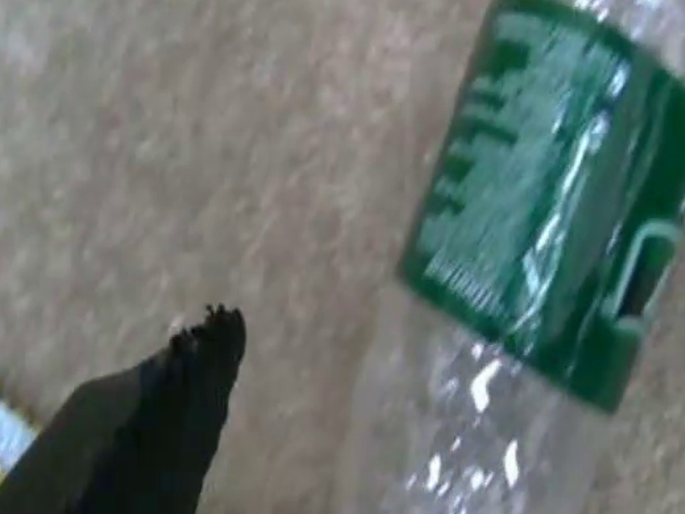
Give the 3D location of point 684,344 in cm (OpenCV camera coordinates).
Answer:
(10.0, 1.9, 17.2)

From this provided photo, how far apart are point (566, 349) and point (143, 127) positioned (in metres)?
0.15

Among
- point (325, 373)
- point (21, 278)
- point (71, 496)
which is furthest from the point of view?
point (21, 278)

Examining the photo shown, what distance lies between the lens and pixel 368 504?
0.15 meters

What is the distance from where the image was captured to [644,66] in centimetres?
12.7

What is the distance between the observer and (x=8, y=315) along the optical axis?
0.23m

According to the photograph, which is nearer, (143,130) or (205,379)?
(205,379)

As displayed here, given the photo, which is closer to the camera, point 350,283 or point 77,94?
point 350,283

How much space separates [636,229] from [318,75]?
114mm

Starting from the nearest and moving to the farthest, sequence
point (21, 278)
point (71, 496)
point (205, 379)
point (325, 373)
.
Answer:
point (71, 496) → point (205, 379) → point (325, 373) → point (21, 278)

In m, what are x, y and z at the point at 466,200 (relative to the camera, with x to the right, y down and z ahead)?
(0.027, -0.009, 0.137)

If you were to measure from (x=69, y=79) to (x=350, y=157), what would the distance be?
96 millimetres

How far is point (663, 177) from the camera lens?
5.06 inches

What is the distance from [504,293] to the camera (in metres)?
0.13

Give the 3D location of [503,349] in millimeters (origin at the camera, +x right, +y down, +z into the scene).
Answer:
(34, 14, 129)

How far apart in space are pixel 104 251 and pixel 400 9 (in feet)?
0.36

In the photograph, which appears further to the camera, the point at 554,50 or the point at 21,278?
the point at 21,278

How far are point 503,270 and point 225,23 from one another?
128 mm

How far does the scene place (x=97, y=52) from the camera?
230mm

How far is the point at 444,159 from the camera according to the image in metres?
0.15

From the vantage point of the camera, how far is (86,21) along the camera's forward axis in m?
0.23

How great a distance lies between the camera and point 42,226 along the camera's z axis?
8.94 inches

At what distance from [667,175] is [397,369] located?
6.7cm
